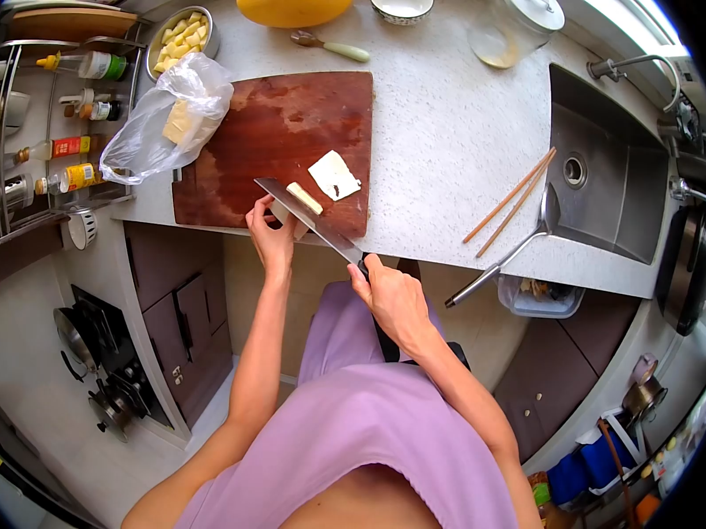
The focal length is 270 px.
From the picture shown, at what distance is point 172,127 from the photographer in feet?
1.094

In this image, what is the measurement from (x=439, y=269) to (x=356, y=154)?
1043 millimetres

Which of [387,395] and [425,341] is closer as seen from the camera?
[387,395]

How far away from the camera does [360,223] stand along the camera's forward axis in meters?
0.449

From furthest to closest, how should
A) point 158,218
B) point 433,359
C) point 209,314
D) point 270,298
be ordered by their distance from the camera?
1. point 209,314
2. point 158,218
3. point 270,298
4. point 433,359

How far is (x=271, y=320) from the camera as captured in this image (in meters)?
0.369

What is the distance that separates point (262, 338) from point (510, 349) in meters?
1.746

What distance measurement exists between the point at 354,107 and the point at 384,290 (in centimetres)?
28.5

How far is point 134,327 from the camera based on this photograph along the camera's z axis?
0.705 m

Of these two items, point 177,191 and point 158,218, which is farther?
point 158,218

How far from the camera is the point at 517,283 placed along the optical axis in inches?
23.17

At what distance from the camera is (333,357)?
0.472 metres

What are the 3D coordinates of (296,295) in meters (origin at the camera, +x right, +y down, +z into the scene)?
(-0.304, 0.168, 1.446)

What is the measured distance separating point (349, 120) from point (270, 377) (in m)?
0.407

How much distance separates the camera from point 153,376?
80.4cm

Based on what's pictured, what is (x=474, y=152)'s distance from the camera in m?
0.405

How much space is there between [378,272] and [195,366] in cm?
123.4

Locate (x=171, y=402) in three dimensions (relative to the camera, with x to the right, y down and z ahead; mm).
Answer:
(-797, 636, 900)

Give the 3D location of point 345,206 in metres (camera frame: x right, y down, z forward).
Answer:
(-0.011, -0.095, 0.440)

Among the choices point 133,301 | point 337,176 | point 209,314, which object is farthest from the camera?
point 209,314

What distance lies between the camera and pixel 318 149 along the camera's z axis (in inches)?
16.08

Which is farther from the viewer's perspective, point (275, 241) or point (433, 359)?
point (275, 241)

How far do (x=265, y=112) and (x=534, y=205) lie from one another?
1.684 feet
